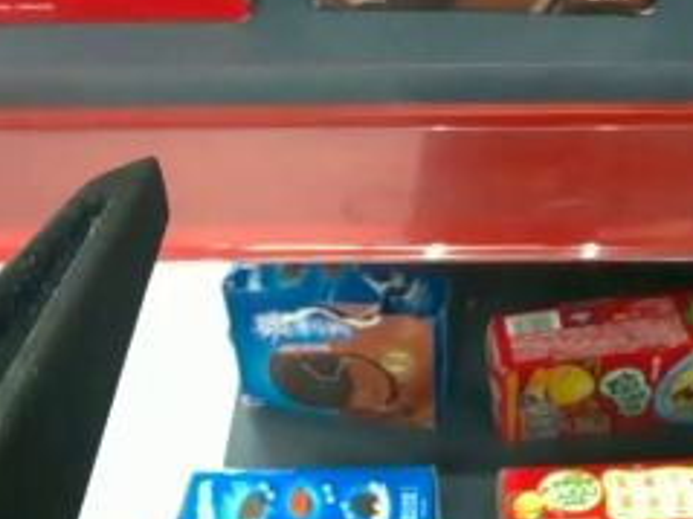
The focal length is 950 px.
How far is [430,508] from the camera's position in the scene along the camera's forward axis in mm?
498

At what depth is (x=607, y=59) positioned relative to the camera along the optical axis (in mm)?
224

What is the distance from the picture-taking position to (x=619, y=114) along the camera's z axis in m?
0.220

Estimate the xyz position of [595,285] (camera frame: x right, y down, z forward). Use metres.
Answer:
(0.160, 0.017, 0.590)

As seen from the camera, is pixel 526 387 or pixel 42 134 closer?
pixel 42 134

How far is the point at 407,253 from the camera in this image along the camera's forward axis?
0.802ft

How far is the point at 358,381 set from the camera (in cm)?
62.9

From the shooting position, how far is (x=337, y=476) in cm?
51.6

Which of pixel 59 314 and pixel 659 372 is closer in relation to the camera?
pixel 59 314

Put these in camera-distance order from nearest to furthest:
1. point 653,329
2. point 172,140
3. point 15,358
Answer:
1. point 15,358
2. point 172,140
3. point 653,329

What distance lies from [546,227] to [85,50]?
0.409 feet

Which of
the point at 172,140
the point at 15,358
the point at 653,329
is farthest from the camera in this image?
the point at 653,329

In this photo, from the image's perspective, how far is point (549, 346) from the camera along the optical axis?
0.564 metres

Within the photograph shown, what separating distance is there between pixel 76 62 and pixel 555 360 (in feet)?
1.264

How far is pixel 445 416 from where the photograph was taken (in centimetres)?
64.1

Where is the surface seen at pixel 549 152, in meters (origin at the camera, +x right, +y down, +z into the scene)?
(0.050, -0.026, 0.226)

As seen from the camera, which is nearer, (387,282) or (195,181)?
(195,181)

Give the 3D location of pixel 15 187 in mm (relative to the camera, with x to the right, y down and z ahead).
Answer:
(-82, -18, 248)

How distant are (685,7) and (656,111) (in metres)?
0.035

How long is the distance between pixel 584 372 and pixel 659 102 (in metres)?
0.365

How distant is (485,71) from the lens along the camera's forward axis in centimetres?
22.7

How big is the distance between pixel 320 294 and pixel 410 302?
5.7cm

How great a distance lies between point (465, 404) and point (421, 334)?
3.07 inches
